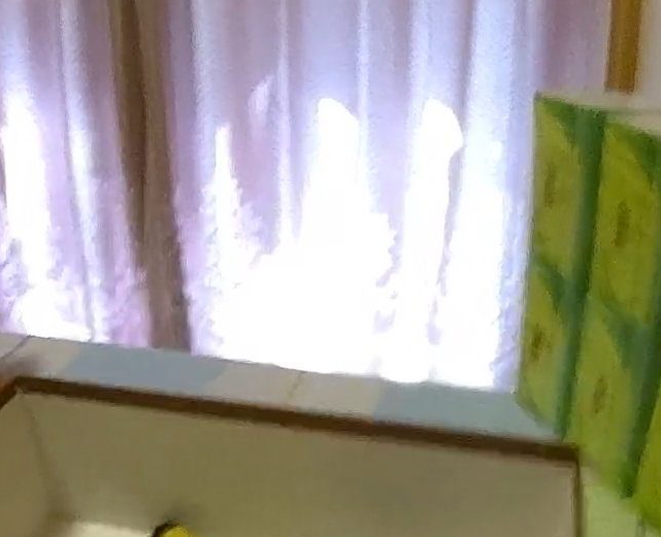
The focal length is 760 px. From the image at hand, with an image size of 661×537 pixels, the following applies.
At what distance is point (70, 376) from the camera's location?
673 mm

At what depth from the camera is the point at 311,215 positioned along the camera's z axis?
154.7 cm

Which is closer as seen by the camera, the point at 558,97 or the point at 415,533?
the point at 415,533

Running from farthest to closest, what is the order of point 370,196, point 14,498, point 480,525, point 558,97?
point 370,196 > point 558,97 > point 14,498 > point 480,525

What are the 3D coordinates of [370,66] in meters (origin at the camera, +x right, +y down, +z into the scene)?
(0.074, -0.377, 1.397)

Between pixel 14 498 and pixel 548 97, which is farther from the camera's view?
pixel 548 97

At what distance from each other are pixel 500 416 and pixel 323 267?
98.1 centimetres

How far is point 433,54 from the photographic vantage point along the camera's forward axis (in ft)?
4.473

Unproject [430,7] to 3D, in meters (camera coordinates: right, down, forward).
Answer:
(0.178, -0.478, 1.336)

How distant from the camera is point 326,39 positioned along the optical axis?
55.66 inches

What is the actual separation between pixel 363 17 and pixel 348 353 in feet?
2.291

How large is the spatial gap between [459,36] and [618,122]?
0.919 meters

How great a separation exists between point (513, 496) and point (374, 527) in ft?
0.279

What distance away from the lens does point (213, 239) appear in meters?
1.553

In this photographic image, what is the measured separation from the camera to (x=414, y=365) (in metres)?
1.607

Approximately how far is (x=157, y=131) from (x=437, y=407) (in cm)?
102.0

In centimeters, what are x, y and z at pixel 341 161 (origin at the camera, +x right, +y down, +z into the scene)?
(2.2, -20.9, 149.2)

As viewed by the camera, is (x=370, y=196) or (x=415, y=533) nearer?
(x=415, y=533)

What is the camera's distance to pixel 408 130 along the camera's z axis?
1.426m

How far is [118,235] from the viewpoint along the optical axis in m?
1.583

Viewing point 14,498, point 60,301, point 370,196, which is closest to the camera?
point 14,498

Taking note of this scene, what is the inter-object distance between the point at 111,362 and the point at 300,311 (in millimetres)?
935

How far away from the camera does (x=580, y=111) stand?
50.8 cm
